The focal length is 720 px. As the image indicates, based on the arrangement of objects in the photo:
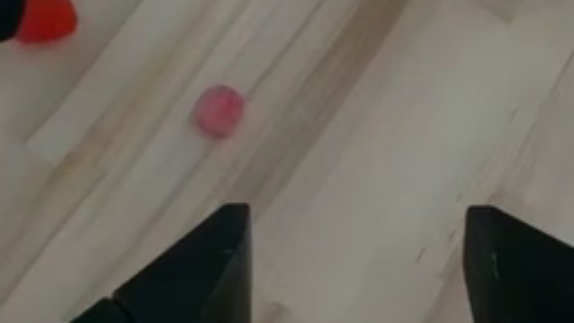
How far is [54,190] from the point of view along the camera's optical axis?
42.8 centimetres

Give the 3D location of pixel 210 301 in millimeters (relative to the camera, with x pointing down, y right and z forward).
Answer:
(14, -8, 75)

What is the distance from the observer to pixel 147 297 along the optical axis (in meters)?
0.075

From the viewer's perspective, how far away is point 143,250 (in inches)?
16.71

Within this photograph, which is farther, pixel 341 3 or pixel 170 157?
pixel 341 3

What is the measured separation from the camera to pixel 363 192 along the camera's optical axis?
0.448m

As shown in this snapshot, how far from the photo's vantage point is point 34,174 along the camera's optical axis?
429 mm

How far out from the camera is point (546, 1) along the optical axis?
1.634ft

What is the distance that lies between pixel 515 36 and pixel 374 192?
15.1cm

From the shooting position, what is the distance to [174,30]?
1.517ft

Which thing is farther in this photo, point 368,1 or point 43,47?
point 368,1

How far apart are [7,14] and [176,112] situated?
163mm

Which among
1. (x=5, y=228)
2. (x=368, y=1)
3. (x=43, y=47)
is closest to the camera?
(x=5, y=228)

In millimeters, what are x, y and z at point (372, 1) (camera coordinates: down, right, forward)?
(-109, 58, 484)

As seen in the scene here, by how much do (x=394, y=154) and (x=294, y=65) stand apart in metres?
0.086

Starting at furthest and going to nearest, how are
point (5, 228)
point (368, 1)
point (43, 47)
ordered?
point (368, 1) → point (43, 47) → point (5, 228)

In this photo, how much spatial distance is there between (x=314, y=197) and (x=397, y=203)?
0.052 meters

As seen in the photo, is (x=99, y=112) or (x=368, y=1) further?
(x=368, y=1)

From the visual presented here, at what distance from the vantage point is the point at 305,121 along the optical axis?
0.456 m

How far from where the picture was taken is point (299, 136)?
45.3 cm

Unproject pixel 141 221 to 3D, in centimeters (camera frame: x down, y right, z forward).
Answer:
(3.5, -8.6, 42.9)

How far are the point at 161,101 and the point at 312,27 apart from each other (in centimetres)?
11.1

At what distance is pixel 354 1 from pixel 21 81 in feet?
0.726
